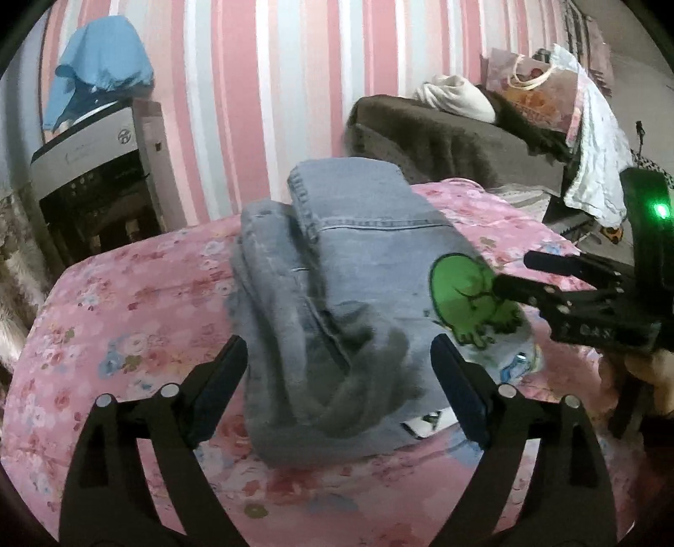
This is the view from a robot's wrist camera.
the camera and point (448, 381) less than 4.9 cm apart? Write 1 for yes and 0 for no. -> 0
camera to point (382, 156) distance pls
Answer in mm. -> Depth: 769 mm.
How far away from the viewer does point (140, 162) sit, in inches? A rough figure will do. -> About 16 in.
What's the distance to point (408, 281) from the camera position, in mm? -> Looks like 178 mm.
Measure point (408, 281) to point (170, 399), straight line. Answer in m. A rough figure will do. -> Estimated: 0.16 m.
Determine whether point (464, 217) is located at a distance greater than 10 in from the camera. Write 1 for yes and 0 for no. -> 1
